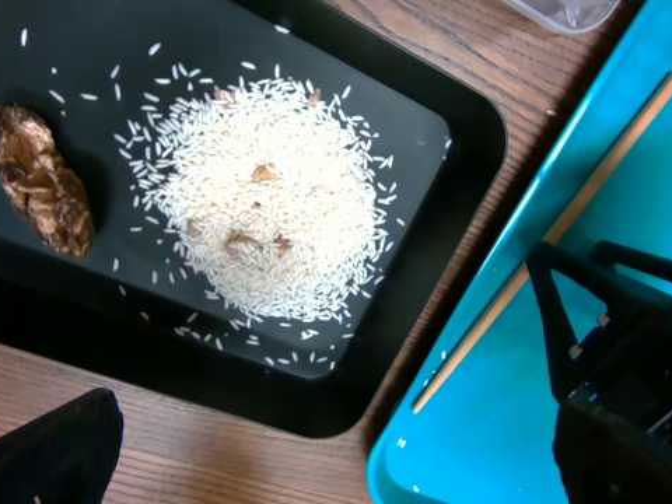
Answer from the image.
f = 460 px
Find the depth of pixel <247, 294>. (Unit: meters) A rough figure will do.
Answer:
0.24 m or so.
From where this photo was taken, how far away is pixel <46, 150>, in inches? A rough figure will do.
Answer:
I'd say 8 in.
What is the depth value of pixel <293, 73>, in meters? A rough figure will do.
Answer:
Maybe 0.22 m.
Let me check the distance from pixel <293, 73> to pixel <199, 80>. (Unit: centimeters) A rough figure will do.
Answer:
Roughly 4 cm.
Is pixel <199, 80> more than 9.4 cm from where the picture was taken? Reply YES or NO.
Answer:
YES.
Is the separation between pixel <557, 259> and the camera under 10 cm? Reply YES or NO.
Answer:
NO.
